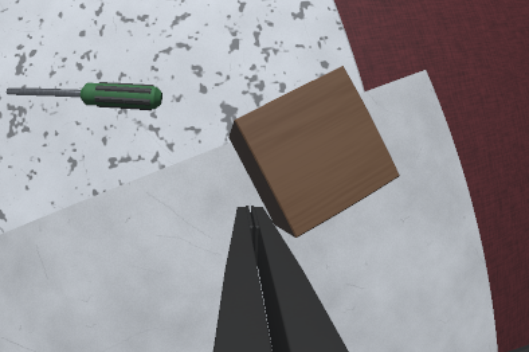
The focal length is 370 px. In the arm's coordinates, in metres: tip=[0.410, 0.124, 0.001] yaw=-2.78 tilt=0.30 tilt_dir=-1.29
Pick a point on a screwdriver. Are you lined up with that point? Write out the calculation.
Screwdriver: at (105, 94)
Spot straight below the gripper: (235, 210)
Gap right in the image ≈ -0.070 m
Gap up in the image ≈ 0.063 m
Image right, in the arm's axes = (cos(yaw), sin(yaw)) = (cos(-2.78), sin(-2.78)) = (-0.935, -0.354)
Image up, in the arm's axes = (-sin(yaw), cos(yaw)) = (0.354, -0.935)
Move = gap right × image right + gap up × image up = -0.070 × (-0.935, -0.354) + 0.063 × (0.354, -0.935) = (0.088, -0.034) m
Goal = tip + move = (0.410, 0.124) + (0.088, -0.034) = (0.498, 0.090) m
Distance to move = √(0.088² + (-0.034)²) = 0.094 m
Lined up (within 0.02 m)? 0.094 ≥ 0.02, so no
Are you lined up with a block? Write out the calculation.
Block: at (313, 152)
Spot straight below the gripper: (235, 210)
Gap right in the image ≈ 0.028 m
Gap up in the image ≈ 0.027 m
Image right, in the arm's axes = (cos(yaw), sin(yaw)) = (cos(-2.78), sin(-2.78)) = (-0.935, -0.354)
Image up, in the arm's axes = (-sin(yaw), cos(yaw)) = (0.354, -0.935)
Move = gap right × image right + gap up × image up = 0.028 × (-0.935, -0.354) + 0.027 × (0.354, -0.935) = (-0.017, -0.035) m
Goal = tip + move = (0.410, 0.124) + (-0.017, -0.035) = (0.393, 0.089) m
Distance to move = √((-0.017)² + (-0.035)²) = 0.039 m
Lined up (within 0.02 m)? 0.039 ≥ 0.02, so no
